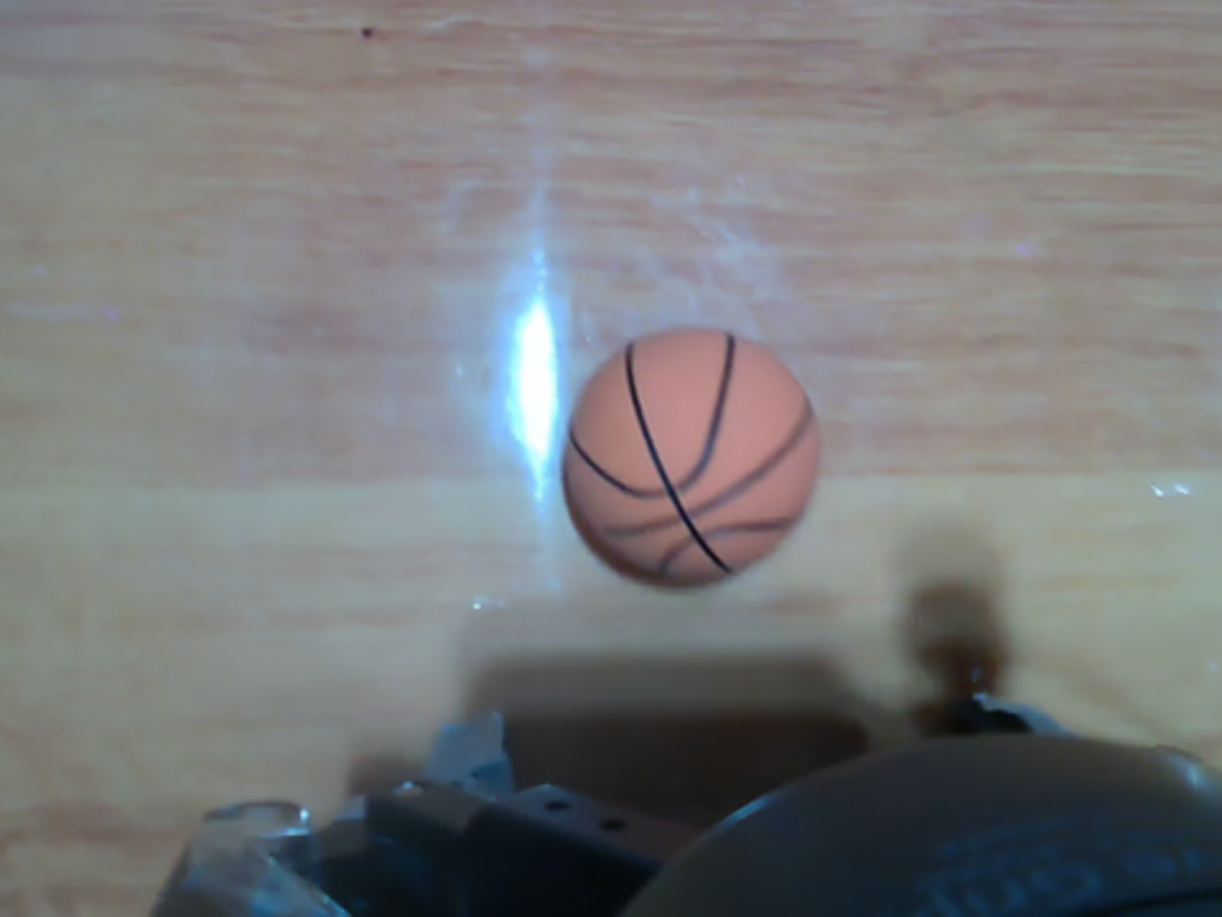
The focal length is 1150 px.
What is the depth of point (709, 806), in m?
0.304
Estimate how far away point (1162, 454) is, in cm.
30.8
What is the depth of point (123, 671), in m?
0.307
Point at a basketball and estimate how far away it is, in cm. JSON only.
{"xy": [693, 449], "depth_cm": 25.1}
